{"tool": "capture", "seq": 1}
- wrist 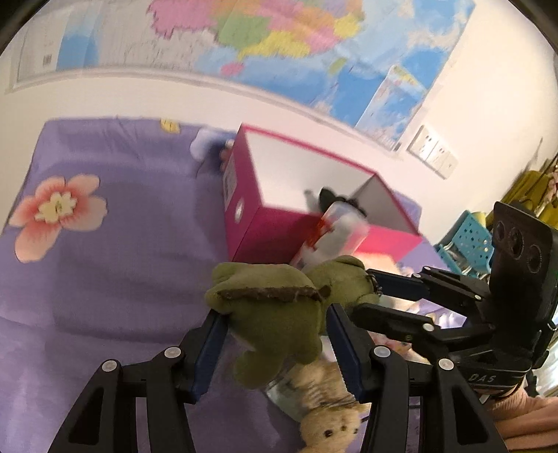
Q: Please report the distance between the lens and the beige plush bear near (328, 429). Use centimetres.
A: The depth is 11.5 cm.
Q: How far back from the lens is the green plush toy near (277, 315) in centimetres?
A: About 10.2 cm.
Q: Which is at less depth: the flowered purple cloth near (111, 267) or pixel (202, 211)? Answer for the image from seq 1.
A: The flowered purple cloth near (111, 267) is nearer.
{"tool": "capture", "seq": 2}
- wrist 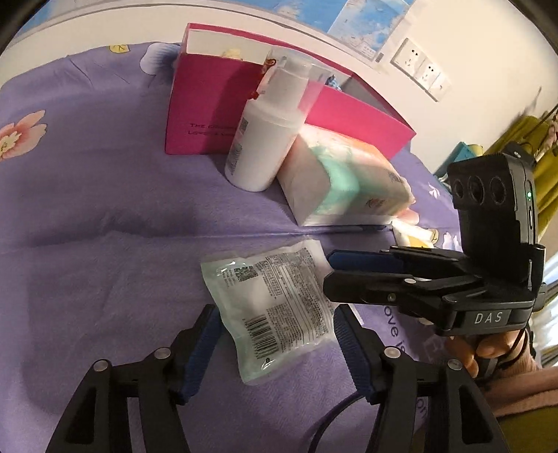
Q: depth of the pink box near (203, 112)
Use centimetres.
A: 15.6 cm or so.
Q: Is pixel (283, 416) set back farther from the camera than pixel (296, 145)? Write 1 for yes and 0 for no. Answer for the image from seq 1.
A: 0
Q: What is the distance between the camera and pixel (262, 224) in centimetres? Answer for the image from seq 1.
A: The depth is 20.7 cm.
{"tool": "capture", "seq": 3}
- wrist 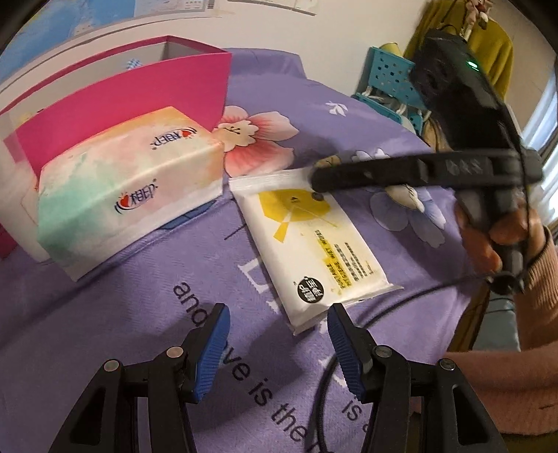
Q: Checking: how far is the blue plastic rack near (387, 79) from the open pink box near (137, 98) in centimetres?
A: roughly 82.5 cm
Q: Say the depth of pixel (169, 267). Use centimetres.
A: It's roughly 12.9 cm from the lens.
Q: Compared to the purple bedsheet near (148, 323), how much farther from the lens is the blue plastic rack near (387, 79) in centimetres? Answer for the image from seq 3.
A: 52.0 cm, approximately.
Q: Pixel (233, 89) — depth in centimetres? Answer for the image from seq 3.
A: About 32.9 cm from the camera.
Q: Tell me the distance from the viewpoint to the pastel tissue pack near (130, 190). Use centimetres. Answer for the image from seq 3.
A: Around 10.2 cm.
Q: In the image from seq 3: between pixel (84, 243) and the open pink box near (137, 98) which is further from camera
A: The open pink box near (137, 98) is the more distant one.
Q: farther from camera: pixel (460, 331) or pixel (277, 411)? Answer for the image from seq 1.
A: Farther: pixel (277, 411)
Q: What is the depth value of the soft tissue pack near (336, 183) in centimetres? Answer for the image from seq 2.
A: Its depth is about 14.6 cm.
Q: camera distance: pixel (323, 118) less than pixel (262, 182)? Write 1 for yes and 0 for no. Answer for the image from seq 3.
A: 0
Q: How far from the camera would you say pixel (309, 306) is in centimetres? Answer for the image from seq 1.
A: About 11.0 cm from the camera.
